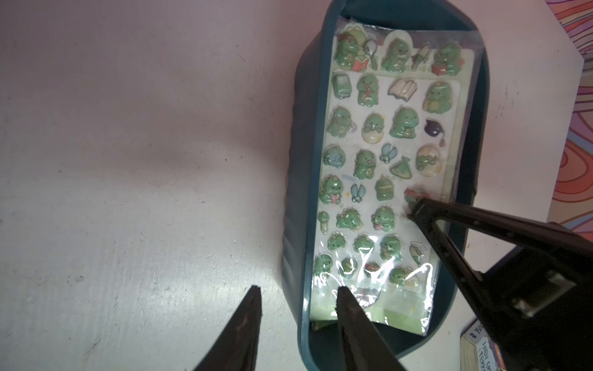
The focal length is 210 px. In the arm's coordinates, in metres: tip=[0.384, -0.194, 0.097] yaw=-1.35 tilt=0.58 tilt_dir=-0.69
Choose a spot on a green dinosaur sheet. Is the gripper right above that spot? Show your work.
Green dinosaur sheet: pixel (378, 167)
Where the gripper would land: (251, 238)
Error right in the image ~ 0.084 m
Error up in the image ~ 0.053 m
Image right, in the arm's axes = (cos(yaw), sin(yaw)) = (cos(-1.35), sin(-1.35)) = (0.219, -0.976)
Image up, in the arm's axes = (-sin(yaw), cos(yaw)) = (0.976, 0.219)
Move = error right * image right + error up * image up = 0.084 * (0.219, -0.976) + 0.053 * (0.976, 0.219) = (0.070, -0.070) m
Target = tip + move = (0.384, -0.194) + (0.070, -0.070) = (0.454, -0.264) m
Distance to move = sqrt(0.070**2 + (-0.070)**2) = 0.099 m
Lined up (within 0.02 m)? 0.099 >= 0.02, so no
